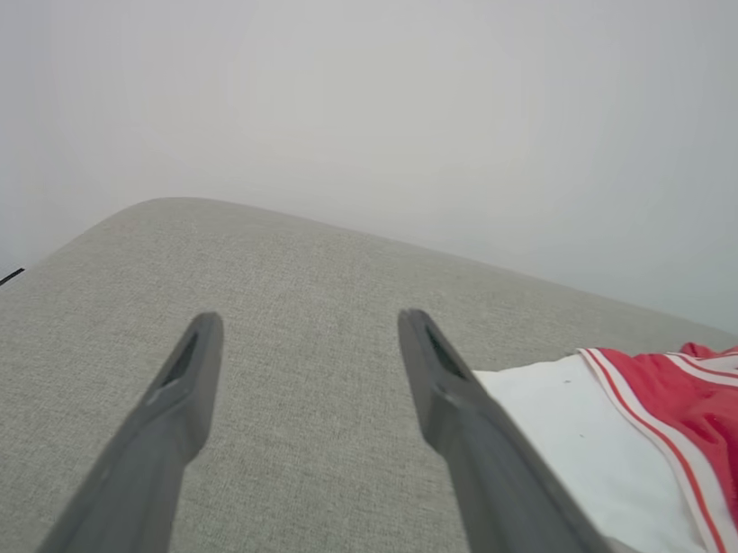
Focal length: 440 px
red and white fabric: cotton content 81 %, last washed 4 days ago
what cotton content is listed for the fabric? The listed cotton content is 81 %.
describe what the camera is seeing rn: Two dark gripper fingers hover over a grey textured surface with a red and white piece of fabric at the right and a plain pale wall behind.
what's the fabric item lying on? It's lying on the grey textured surface.
Say whether the garment near <728, 449> is located less than 16 cm from the camera that shot this. no
what depth is the spot at <2, 397> at
Report lengths in cm. Number only. 21.8
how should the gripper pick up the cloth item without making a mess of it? Pinch a single edge or fold gently and lift slowly so it doesn't bunch up or drag.
